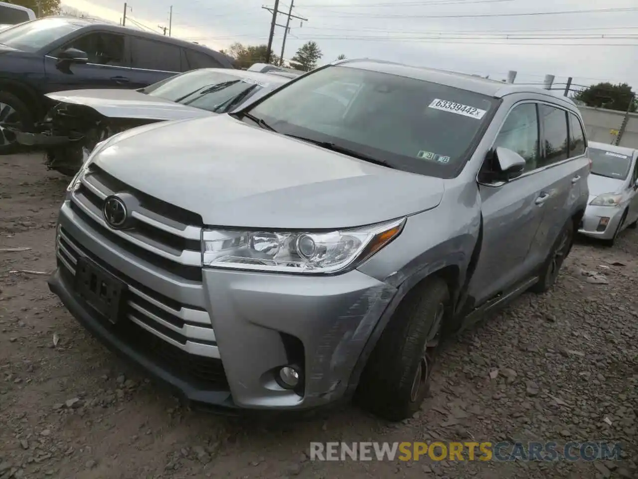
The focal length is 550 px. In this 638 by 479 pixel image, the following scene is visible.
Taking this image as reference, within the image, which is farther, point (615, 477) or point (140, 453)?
point (615, 477)

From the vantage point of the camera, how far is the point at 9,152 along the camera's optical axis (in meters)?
6.70

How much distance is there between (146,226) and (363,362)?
1.07 metres

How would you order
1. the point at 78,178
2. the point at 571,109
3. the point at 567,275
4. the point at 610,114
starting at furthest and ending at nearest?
the point at 610,114 > the point at 567,275 > the point at 571,109 > the point at 78,178

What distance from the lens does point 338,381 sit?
2260mm

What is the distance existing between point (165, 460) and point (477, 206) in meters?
1.95

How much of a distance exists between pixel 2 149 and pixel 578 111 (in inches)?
253

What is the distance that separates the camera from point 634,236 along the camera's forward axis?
10.1m

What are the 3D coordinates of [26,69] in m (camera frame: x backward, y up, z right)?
(-6.58, 2.05, -3.52)

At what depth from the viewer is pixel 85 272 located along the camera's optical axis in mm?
2412

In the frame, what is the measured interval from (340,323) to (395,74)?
6.96 feet

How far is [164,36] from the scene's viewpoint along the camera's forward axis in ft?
26.3

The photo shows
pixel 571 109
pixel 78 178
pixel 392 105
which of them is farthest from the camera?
pixel 571 109

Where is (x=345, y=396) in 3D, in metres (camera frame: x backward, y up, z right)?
(-2.34, -0.67, 0.11)

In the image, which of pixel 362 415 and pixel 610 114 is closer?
pixel 362 415

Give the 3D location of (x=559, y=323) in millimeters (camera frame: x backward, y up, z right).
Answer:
(-4789, -732, 2107)

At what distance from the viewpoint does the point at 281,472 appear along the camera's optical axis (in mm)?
2355

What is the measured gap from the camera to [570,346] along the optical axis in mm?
4332

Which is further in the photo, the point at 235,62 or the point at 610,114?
the point at 610,114

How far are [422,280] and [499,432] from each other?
1123 mm

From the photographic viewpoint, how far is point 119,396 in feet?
8.64

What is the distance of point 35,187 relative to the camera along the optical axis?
18.8 ft

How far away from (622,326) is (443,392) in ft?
8.81
